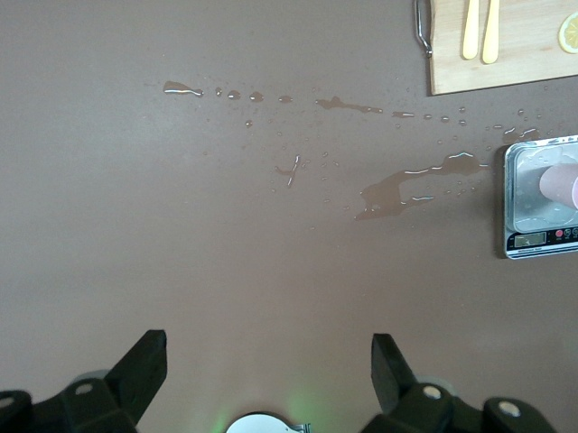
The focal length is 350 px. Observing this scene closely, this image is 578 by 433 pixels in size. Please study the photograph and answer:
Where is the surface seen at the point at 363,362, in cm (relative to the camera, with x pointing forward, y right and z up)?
(68.5, 14.1, -27.9)

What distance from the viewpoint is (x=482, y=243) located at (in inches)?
24.82

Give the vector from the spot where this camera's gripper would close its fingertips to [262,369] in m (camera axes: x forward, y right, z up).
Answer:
(0.523, -0.048, -0.231)

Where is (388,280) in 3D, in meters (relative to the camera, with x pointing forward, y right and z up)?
(0.646, 0.179, -0.112)

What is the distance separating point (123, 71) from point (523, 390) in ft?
3.128

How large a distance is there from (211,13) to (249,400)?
70.4 centimetres

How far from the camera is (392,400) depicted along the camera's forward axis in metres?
0.117

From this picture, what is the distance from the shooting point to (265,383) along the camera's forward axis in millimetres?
695

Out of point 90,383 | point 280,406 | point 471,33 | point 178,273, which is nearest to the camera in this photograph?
point 90,383

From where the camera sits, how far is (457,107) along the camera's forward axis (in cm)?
57.4

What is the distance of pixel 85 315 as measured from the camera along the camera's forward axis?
0.655 metres

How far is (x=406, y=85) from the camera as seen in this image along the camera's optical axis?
1.854ft

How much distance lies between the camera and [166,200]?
1.988 ft

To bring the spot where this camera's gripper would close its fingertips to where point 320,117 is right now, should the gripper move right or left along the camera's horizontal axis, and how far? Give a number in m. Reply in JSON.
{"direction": "right", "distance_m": 0.057}

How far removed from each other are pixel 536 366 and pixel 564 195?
38.9 centimetres

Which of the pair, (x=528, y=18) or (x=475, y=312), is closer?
(x=528, y=18)

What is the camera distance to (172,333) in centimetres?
66.6

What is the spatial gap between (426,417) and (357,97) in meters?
0.544

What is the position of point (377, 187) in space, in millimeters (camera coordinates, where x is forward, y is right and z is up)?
(605, 149, 57)

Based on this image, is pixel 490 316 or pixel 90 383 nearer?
pixel 90 383

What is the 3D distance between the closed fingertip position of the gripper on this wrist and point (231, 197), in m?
0.463

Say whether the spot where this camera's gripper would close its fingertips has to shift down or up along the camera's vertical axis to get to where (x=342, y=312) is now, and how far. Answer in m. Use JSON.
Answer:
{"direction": "down", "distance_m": 0.112}

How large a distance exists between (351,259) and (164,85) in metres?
0.433

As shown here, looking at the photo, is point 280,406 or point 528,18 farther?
point 280,406

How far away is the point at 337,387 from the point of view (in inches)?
27.51

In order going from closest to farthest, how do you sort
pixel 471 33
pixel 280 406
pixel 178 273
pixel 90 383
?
pixel 90 383 → pixel 471 33 → pixel 178 273 → pixel 280 406

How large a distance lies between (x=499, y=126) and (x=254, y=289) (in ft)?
1.672
